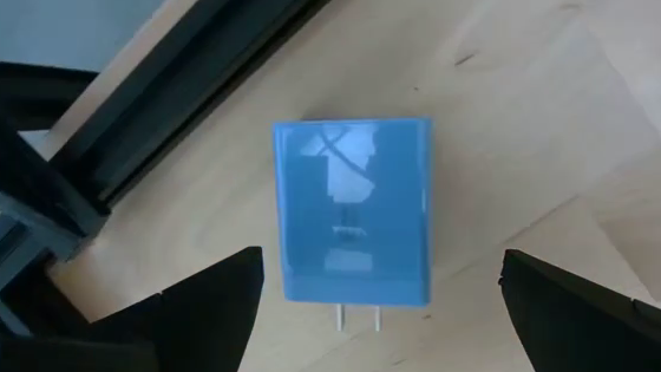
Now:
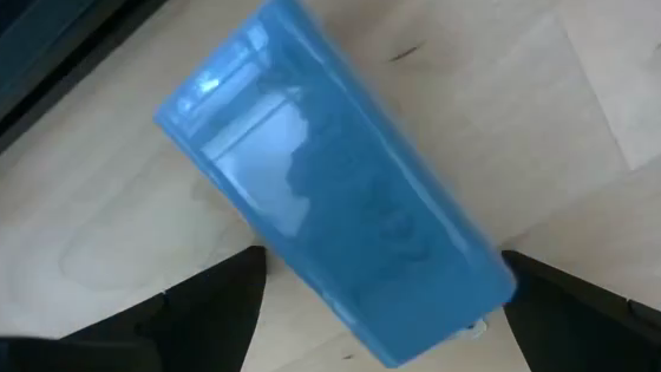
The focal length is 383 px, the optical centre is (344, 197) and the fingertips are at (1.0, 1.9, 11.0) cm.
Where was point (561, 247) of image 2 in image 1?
[604, 211]
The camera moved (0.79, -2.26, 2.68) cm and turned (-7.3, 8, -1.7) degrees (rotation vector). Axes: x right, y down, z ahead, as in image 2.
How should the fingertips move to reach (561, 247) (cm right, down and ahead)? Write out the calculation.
In image 1: (604, 211)
Lens distortion: small
Corrected for the turn = (604, 211) rotated by (7.3, -8, 1.7) degrees = (533, 169)
Shift in y = 169 - 247 = -78 px
Pixels from centre = 169 - 197 = -28 px
Depth = (focal length × move down - pixels from centre × move ahead) / shift = (383 × (-2.26) - (-28) × 2.68) / (-78) = (-865.58 - (-75.04)) / (-78) = -790.54 / (-78) = 10.1 cm
Right of the camera = (x - centre x) × depth / focal length = (561 - 344) × 10.1 / 383 = 5.7 cm
Down from the camera = (y - centre y) × depth / focal length = (247 - 197) × 10.1 / 383 = 1.3 cm
From the fingertips = (right, down, depth) - fingertips = (5.7, 1.3, 10.1) - (1.0, 1.9, 11.0) = (4.7, -0.6, -0.9) cm
Is that point where the fingertips would close? maybe
